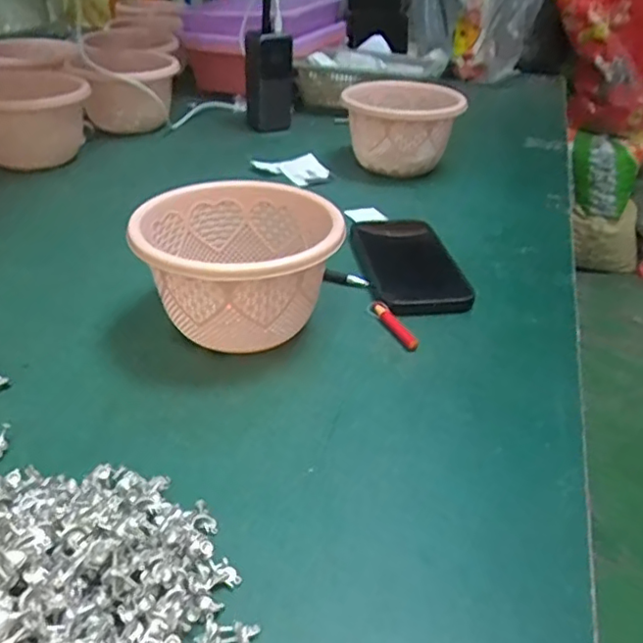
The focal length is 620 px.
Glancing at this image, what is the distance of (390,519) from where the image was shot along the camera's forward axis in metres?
0.332

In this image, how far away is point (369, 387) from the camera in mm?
420

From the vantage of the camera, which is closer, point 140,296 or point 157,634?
point 157,634

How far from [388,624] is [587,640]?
0.090m

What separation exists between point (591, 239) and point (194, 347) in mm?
1958

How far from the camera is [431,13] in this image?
3.369 ft

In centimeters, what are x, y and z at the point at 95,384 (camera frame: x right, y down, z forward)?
(-15.1, 4.2, 41.6)

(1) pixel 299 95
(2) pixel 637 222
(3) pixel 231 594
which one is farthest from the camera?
(2) pixel 637 222

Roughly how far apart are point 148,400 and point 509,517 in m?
0.230

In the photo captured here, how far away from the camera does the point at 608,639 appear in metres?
1.012

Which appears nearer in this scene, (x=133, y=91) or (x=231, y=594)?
(x=231, y=594)

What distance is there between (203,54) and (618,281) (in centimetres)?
175.6

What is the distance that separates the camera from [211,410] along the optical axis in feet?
1.304

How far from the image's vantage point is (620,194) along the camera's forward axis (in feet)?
6.918

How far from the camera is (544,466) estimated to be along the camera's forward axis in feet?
1.227

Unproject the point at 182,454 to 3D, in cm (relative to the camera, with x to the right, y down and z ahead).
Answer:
(-8.0, 7.7, 36.0)

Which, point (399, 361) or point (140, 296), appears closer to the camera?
point (399, 361)

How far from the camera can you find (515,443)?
1.288ft

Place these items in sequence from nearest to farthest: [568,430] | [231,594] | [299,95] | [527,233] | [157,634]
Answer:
[157,634]
[231,594]
[568,430]
[527,233]
[299,95]

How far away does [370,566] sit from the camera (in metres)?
0.308

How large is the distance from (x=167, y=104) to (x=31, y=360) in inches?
18.45

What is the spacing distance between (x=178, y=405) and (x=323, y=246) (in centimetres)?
13.7

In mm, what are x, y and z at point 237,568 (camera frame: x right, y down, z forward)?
(-40, 119, 300)
